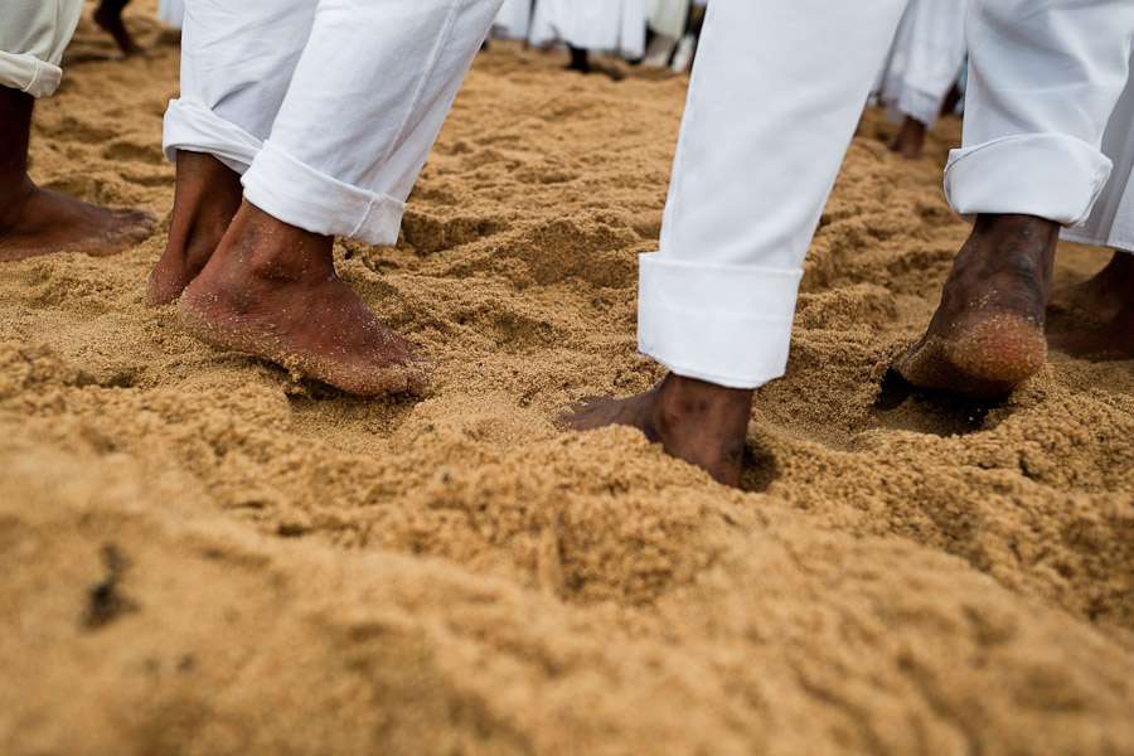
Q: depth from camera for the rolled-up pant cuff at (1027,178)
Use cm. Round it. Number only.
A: 78
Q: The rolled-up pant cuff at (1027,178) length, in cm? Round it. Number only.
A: 16
